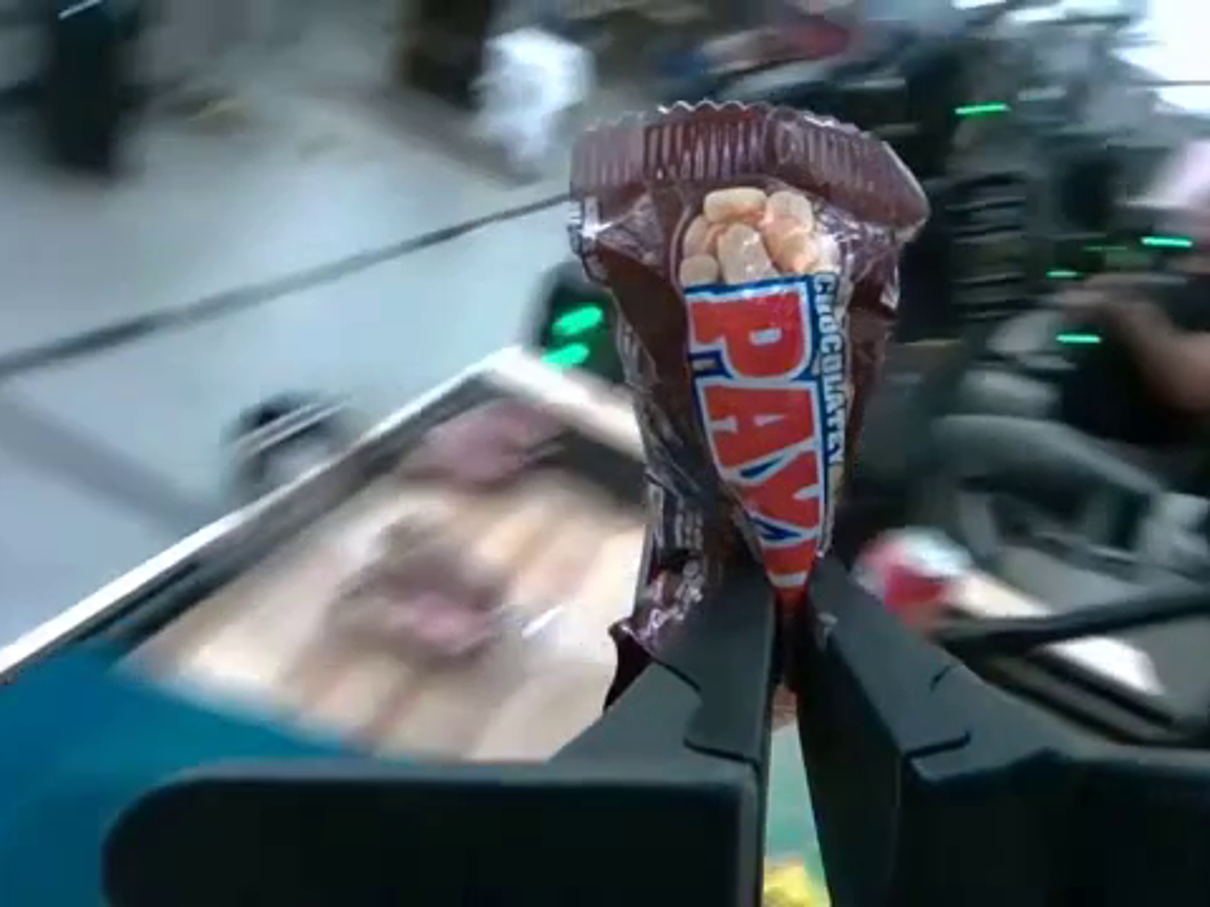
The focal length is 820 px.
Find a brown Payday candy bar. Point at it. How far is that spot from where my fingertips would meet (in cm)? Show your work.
Where the fingertips would meet: pixel (784, 602), depth ≈ 11.0 cm
Brown Payday candy bar: pixel (749, 202), depth ≈ 9.8 cm
Ahead = object depth - fingertip depth = 9.8 - 11.0 = -1.2 cm
Right of the fingertips ≈ -0.5 cm
Down from the fingertips ≈ -5.0 cm
Distance = sqrt(ahead^2 + right^2 + down^2) = sqrt((-1.2)^2 + (-0.5)^2 + (-5.0)^2) = 5.2 cm
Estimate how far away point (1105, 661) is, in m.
0.793
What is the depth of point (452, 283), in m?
3.200
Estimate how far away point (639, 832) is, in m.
0.035
